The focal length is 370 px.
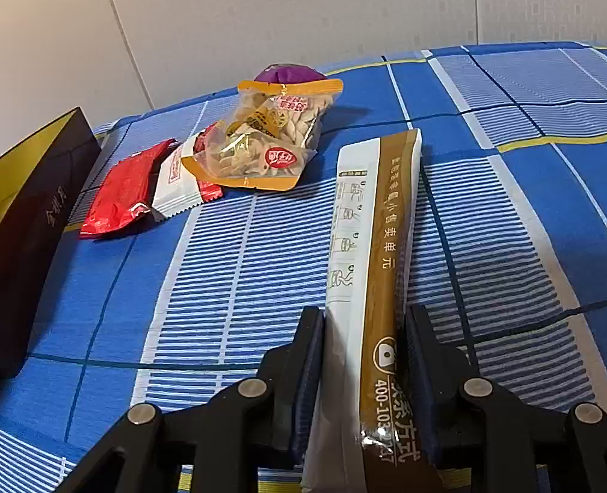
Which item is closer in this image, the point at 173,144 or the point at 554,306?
the point at 554,306

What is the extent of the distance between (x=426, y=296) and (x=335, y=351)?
0.145ft

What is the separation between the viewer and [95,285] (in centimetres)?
19.7

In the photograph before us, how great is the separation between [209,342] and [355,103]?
0.200 m

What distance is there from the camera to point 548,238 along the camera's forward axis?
0.441 feet

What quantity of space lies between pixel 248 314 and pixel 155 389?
0.175 feet

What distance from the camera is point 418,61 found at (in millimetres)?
291

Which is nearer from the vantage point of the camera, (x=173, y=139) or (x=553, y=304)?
(x=553, y=304)

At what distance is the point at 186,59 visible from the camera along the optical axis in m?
0.369

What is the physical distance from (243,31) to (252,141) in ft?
0.746

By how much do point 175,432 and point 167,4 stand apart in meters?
0.406

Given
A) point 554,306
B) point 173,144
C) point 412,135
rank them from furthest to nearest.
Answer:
1. point 173,144
2. point 412,135
3. point 554,306

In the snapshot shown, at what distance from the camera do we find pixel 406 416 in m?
0.097

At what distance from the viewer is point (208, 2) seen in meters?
0.321

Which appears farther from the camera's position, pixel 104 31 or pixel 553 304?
pixel 104 31

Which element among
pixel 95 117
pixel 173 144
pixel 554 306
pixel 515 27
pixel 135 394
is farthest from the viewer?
pixel 95 117

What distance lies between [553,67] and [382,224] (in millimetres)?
251

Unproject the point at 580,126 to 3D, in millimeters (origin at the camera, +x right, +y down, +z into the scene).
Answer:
(175, -76, 179)

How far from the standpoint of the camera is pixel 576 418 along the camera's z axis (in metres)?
0.059

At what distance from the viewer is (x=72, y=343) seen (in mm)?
170

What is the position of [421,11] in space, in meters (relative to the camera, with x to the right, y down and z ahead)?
(0.116, -0.247, 0.317)

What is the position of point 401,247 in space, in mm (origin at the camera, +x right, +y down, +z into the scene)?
(36, 0, 133)

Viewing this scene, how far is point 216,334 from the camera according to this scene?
0.497 feet
